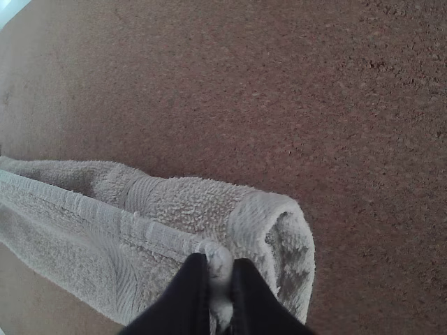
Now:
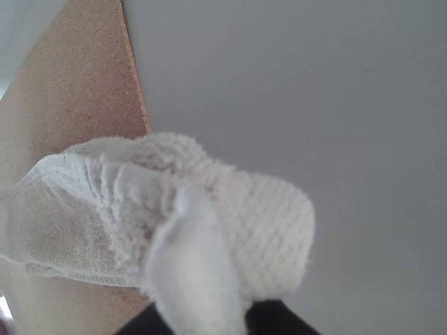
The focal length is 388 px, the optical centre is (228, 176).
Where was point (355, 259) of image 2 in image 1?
out of view
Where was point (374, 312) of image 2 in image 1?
out of view
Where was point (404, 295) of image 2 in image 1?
out of view
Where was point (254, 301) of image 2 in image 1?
on the gripper
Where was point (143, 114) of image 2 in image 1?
out of view
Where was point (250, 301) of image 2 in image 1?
on the gripper
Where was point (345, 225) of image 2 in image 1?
out of view
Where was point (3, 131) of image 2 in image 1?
out of view
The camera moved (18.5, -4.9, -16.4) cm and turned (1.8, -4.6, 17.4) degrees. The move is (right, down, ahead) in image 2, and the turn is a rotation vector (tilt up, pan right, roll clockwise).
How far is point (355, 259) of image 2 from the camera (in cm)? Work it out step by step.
In image 1: out of view, so can't triangulate
Depth by eye ≈ 13.8 cm
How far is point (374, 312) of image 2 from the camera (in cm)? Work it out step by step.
In image 1: out of view, so can't triangulate
Depth by eye ≈ 13.4 cm
